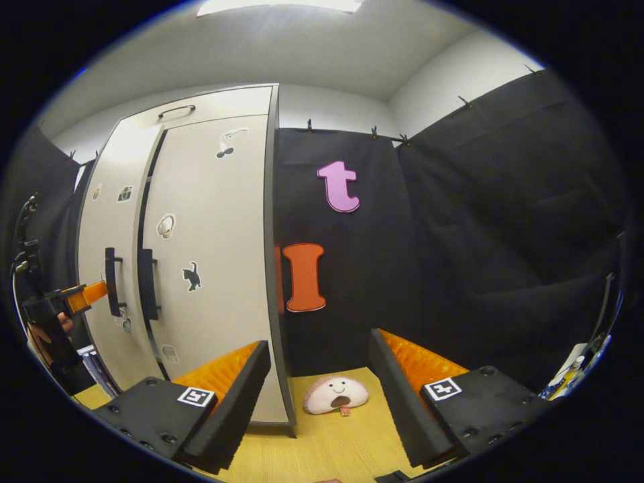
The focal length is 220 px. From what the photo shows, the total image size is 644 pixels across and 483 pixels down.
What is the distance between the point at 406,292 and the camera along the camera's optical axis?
94.1 cm

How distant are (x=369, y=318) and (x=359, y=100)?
6.624 feet

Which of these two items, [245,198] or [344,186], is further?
[344,186]

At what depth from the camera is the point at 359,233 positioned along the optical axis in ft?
3.13

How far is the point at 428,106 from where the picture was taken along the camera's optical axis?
49.94 inches

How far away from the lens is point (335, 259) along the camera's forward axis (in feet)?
3.01

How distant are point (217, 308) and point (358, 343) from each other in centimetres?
77.1

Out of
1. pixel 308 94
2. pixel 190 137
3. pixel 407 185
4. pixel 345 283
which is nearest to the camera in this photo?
pixel 190 137

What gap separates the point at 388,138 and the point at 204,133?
1045 mm

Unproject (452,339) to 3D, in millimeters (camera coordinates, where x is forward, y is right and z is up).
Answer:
(731, 588, -488)

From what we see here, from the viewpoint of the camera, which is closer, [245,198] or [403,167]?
[245,198]

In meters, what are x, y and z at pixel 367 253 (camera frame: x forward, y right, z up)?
(0.945, 0.204, -0.063)

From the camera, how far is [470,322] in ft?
2.22

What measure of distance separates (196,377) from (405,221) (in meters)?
1.05

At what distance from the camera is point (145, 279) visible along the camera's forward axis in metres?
0.26

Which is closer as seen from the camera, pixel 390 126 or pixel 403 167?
pixel 403 167

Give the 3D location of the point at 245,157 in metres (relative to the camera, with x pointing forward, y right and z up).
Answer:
(0.373, -0.147, 0.187)

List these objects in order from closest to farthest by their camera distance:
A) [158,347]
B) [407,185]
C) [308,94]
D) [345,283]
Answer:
[158,347] < [345,283] < [407,185] < [308,94]

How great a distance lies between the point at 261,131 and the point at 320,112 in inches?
55.83

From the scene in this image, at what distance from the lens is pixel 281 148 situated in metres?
0.94

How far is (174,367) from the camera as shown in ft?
0.92

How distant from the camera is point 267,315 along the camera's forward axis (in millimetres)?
344

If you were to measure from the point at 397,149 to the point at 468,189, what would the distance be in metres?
0.54
